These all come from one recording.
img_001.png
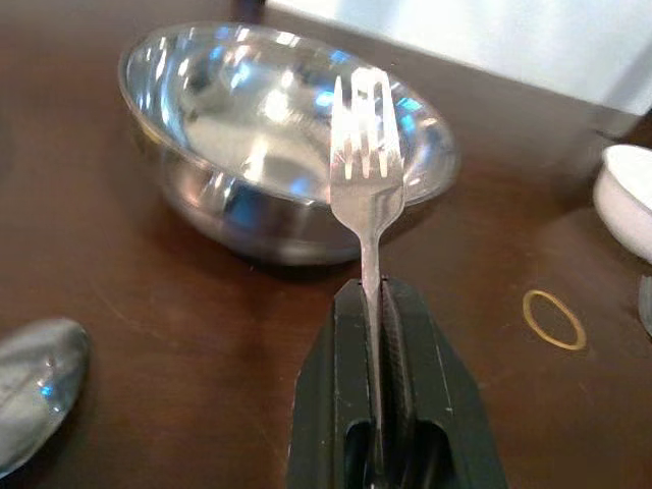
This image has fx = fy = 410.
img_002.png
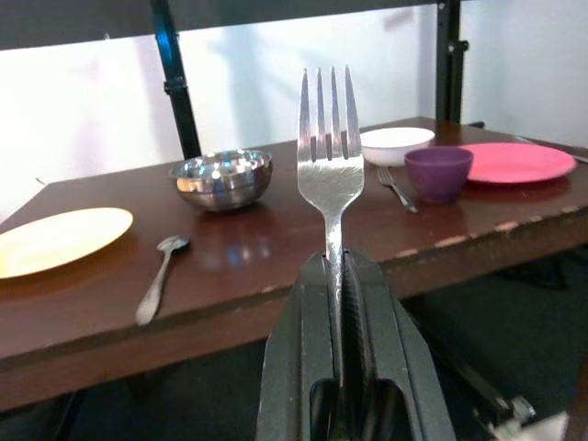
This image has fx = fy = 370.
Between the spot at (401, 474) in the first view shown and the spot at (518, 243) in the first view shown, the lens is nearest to the spot at (401, 474) in the first view shown.
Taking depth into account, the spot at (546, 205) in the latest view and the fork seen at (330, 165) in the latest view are 434 millimetres apart.
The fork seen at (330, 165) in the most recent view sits 124 millimetres from the camera.
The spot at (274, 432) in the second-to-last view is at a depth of 150 millimetres.
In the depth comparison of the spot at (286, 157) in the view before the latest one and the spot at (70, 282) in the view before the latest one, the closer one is the spot at (70, 282) in the view before the latest one.
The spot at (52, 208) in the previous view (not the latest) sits 195 millimetres from the camera.
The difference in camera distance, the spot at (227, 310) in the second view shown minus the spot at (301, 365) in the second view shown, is 296 millimetres.
